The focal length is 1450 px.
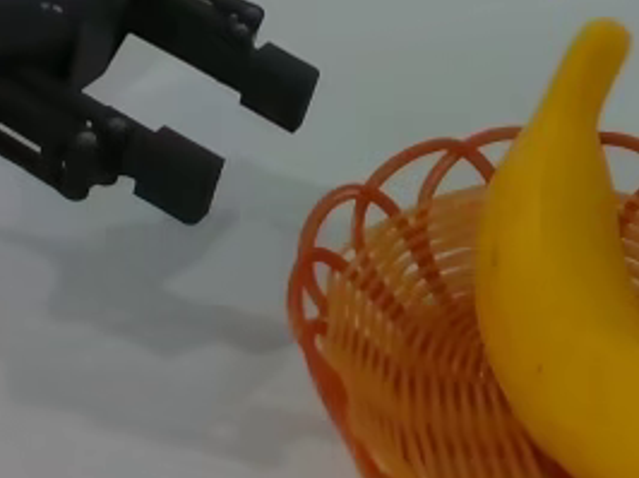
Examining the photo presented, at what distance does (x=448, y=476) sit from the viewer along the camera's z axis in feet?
1.10

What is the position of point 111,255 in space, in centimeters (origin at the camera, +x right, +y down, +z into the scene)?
(-6.4, 0.5, 45.4)

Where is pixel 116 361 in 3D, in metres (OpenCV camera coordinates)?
(-0.056, 0.034, 0.406)

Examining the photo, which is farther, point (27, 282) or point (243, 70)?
point (27, 282)

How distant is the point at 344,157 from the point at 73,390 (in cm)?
13.9

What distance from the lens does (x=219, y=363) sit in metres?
0.40

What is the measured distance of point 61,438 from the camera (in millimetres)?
381

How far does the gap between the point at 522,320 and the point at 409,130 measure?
0.19 m

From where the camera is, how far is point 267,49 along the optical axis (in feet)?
1.30

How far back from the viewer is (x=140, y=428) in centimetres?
38.0

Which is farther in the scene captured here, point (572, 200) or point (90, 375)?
point (90, 375)

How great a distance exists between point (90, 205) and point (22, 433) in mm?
116

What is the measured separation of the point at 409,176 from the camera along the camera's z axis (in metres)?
0.47

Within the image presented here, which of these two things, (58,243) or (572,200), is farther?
(58,243)

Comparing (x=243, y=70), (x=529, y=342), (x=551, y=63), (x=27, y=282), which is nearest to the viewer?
(x=529, y=342)

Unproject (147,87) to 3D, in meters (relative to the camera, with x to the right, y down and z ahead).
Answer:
(-0.065, -0.058, 0.553)

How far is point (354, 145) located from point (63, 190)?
170 millimetres

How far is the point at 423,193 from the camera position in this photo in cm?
39.0

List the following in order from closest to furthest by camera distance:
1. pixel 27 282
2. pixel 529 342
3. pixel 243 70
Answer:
pixel 529 342, pixel 243 70, pixel 27 282

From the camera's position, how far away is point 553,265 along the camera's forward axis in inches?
12.75

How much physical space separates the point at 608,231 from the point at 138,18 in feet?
0.46

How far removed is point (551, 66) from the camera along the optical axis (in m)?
0.54

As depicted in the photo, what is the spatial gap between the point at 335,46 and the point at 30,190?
140 mm
